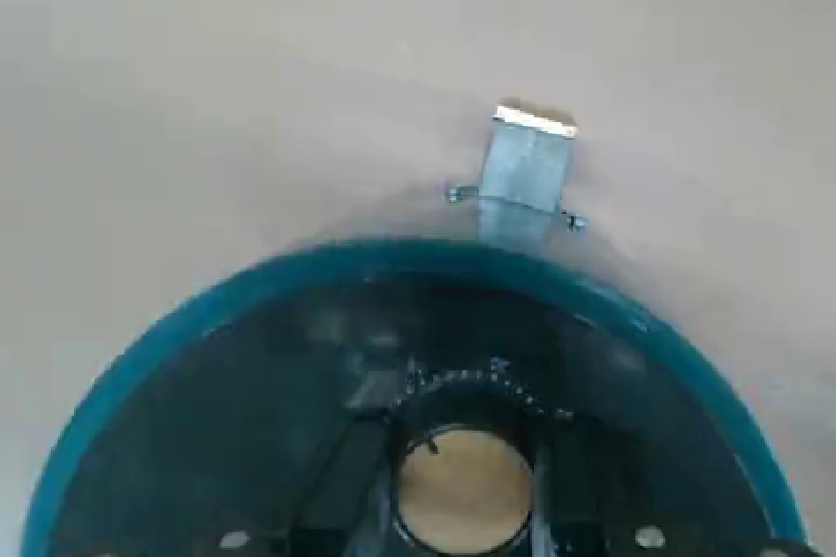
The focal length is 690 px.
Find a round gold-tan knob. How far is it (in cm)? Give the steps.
Pixel: (462, 487)
Opposite edges: (416, 540), (512, 443)
Span in the image = sqrt((512 - 416)**2 + (540 - 443)**2) = 136 px
Actual span ~ 3.1 cm
Depth = focal length * actual span / span in the image = 690 * 3.1 / 136 = 15.7 cm
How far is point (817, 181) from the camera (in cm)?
42.3
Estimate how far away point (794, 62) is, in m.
0.417
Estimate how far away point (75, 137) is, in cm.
42.6
